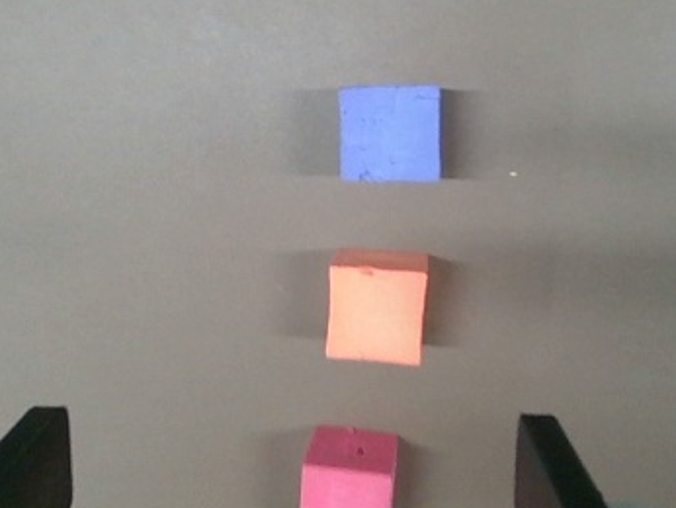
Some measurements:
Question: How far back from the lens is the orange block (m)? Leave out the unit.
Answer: 0.48

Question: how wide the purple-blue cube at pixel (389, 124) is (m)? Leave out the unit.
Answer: 0.06

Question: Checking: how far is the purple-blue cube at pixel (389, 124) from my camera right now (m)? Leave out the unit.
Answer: 0.46

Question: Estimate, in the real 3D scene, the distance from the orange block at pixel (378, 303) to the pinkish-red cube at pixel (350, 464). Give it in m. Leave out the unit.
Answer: 0.12

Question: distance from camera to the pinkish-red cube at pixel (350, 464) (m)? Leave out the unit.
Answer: 0.50

